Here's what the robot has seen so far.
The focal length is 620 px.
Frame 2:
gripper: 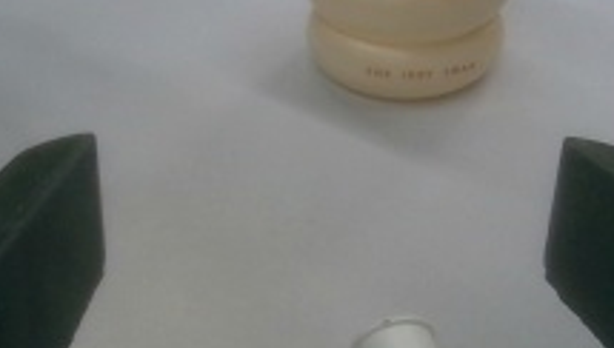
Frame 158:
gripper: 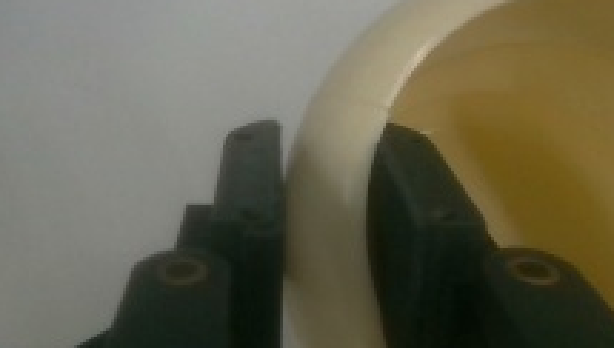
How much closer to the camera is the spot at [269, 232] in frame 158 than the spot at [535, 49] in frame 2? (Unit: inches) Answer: 11.1 inches
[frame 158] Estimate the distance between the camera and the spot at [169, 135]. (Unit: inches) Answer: 8.1 inches
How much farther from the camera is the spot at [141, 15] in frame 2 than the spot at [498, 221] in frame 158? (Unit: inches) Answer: 9.4 inches
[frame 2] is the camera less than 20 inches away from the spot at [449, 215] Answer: yes
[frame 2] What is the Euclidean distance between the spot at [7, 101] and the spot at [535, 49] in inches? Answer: 11.7 inches
